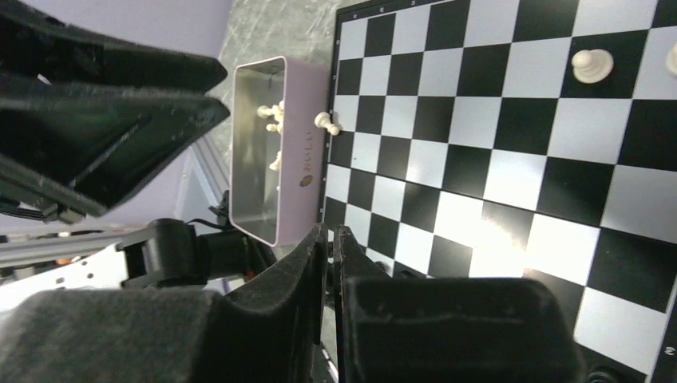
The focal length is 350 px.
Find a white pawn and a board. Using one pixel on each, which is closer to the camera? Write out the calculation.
White pawn: at (591, 61), depth: about 16.9 cm
Board: at (501, 171), depth: about 21.1 cm
Compare the depths: 16.9 < 21.1
Closer: white pawn
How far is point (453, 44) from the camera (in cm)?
23.1
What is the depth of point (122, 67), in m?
0.18
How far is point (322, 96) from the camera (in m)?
0.35
